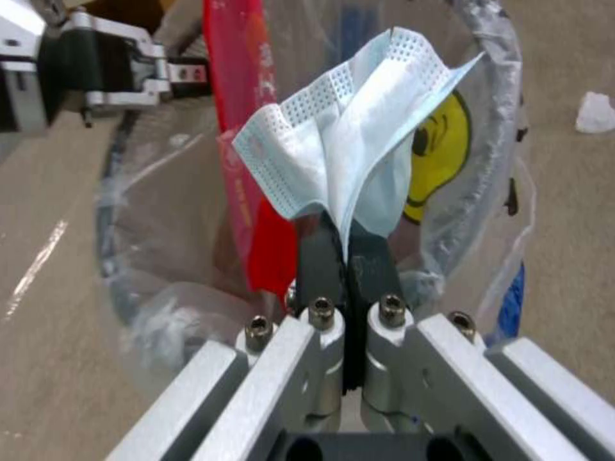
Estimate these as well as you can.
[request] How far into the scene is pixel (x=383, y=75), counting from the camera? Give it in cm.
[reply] Roughly 11.7cm.
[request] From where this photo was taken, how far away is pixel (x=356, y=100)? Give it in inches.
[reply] Maybe 4.7in.
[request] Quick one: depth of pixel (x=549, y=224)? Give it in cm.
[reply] Its depth is about 63.4cm.
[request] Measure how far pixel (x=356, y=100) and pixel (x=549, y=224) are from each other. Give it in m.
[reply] ~0.703m
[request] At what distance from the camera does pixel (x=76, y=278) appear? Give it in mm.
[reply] About 861mm.
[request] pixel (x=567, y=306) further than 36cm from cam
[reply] Yes.
